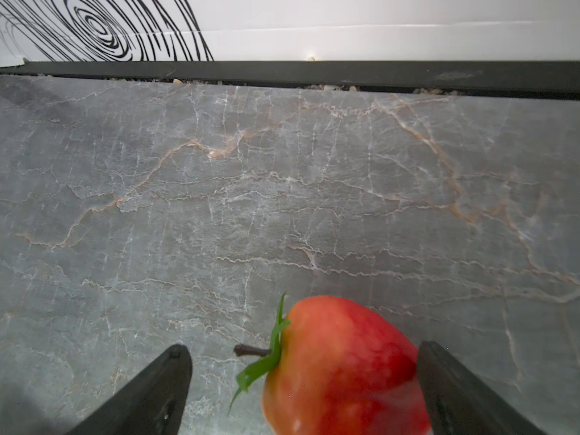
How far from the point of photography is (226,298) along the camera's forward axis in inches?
6.41

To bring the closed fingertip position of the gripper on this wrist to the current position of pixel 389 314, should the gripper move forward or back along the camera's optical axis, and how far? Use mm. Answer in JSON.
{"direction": "forward", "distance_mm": 33}

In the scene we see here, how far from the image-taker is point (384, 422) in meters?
0.09

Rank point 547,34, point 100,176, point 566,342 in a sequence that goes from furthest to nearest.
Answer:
point 100,176
point 547,34
point 566,342

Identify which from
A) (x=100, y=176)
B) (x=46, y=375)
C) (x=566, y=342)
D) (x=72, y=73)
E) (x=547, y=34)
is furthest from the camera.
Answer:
(x=72, y=73)

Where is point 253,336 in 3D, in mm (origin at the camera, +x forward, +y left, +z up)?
(150, 22, -68)

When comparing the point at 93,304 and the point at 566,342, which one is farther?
the point at 93,304

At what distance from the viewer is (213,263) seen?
0.17 metres

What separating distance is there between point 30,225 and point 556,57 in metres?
0.45

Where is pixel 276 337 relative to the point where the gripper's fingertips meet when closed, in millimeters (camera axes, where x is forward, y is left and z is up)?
(8, 9, 3)

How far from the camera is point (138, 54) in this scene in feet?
0.99

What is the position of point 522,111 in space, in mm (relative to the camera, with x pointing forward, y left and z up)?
(129, -131, 56)

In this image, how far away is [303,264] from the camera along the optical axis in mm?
151

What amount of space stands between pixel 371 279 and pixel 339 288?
0.061 feet

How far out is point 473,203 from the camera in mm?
126

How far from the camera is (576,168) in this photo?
0.11m

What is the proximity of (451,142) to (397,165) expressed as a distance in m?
0.03

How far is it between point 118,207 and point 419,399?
0.25 m

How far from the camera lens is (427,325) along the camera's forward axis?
0.12 meters

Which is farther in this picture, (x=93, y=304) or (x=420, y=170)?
(x=93, y=304)

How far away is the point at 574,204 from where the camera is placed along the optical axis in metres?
0.11

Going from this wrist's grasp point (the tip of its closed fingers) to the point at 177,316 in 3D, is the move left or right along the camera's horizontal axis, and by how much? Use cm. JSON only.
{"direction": "left", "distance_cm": 8.1}

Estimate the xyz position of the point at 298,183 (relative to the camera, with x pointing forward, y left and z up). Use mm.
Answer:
(166, -6, 21)

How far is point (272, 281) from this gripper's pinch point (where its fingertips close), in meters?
0.06

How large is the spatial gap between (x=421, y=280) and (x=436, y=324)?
2.1 centimetres

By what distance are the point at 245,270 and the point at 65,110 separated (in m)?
0.30

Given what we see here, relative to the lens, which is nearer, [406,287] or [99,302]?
[406,287]
